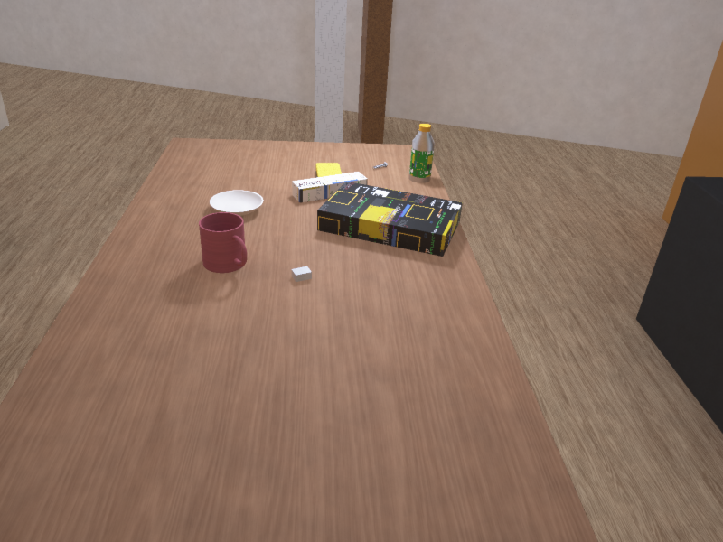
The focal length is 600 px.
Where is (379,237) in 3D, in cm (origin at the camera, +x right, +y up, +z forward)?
(3.8, 7.3, 129.6)

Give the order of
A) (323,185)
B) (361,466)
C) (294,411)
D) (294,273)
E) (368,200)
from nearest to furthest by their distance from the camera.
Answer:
(361,466) < (294,411) < (294,273) < (368,200) < (323,185)

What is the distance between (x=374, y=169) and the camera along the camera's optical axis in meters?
1.674

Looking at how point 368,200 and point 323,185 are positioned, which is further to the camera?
point 323,185

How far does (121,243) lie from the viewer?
1.249 meters

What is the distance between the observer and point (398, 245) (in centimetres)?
129.0

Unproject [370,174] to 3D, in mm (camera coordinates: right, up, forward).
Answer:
(23, 262, 1638)

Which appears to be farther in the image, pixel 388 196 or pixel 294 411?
pixel 388 196

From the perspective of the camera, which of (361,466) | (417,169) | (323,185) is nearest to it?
(361,466)

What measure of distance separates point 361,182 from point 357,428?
80.8 centimetres

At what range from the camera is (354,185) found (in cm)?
144.0

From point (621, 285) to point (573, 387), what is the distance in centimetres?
77.1

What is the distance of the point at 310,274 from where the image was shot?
1.161 meters

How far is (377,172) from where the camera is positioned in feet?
5.438

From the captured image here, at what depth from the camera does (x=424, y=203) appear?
137.1 cm

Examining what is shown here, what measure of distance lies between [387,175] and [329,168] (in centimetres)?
16.2

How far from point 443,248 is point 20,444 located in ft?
2.703

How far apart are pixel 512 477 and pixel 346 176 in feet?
3.045

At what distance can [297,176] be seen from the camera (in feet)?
5.256

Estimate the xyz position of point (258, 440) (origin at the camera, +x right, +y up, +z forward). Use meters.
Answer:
(-0.138, -0.229, 0.811)

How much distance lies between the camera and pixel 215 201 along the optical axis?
140.7 cm

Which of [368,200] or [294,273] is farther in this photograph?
[368,200]

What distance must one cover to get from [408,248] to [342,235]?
15.3 cm
